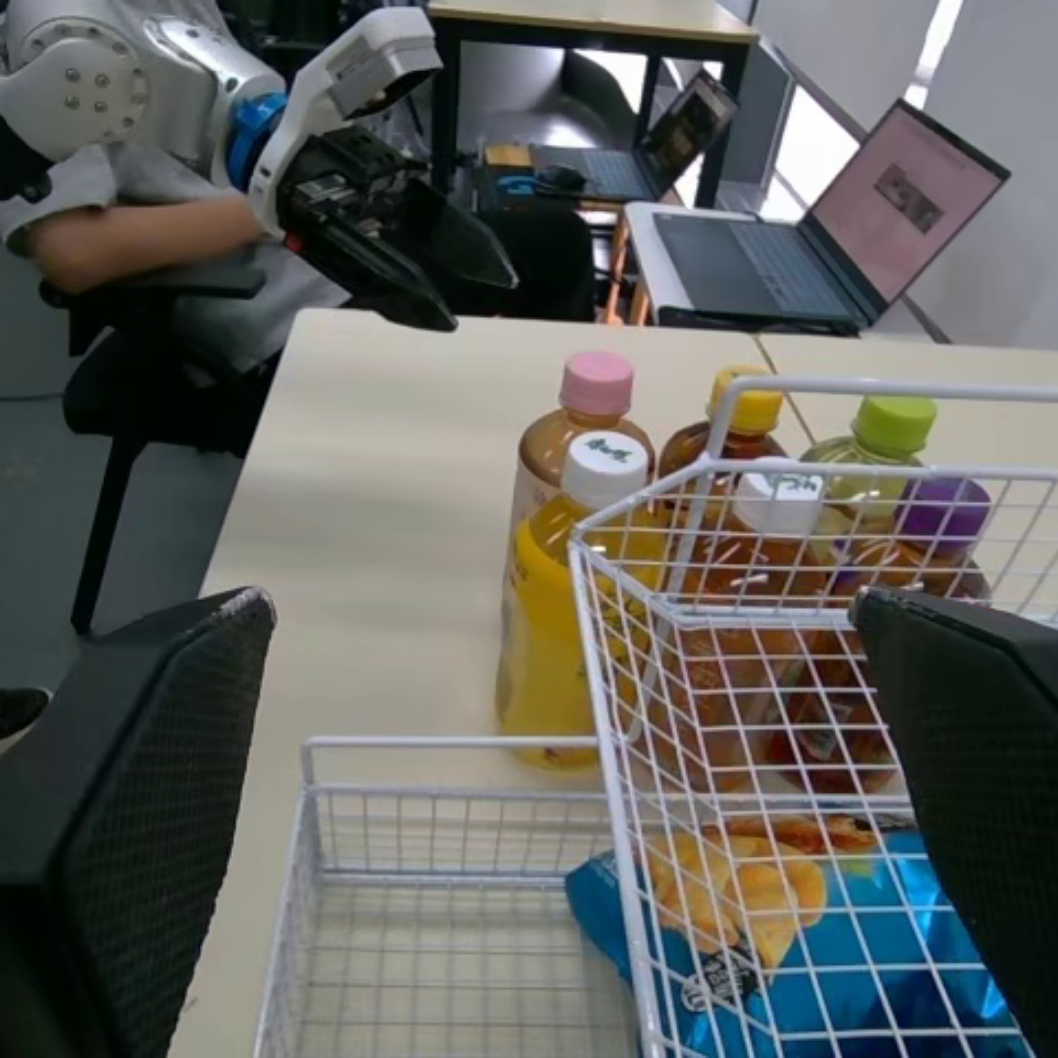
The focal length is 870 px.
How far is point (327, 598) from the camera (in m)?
0.453
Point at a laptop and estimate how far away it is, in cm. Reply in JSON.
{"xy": [832, 270], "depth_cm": 113.4}
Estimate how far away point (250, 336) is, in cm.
107.7
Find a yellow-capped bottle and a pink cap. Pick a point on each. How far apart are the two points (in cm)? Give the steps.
Yellow-capped bottle: pixel (541, 684), depth ≈ 34.4 cm
Pink cap: pixel (596, 386), depth ≈ 31.7 cm
Offset in the image plane ≈ 11.5 cm
Depth offset = 34.4 - 31.7 = 2.7 cm
Distance = √(offset in the image plane² + depth offset²) = √(11.5² + 2.7²) = 11.8 cm
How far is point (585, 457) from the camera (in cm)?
30.3
